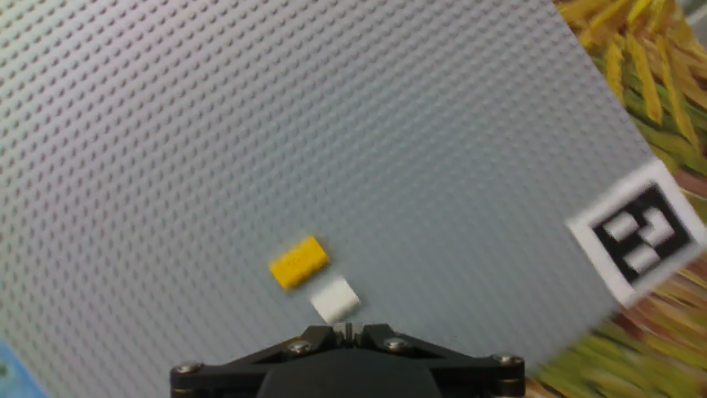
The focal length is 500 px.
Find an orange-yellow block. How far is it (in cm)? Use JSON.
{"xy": [305, 259], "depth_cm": 30.6}
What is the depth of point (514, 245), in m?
0.32
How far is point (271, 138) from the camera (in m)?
0.31
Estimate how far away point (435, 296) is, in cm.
31.5
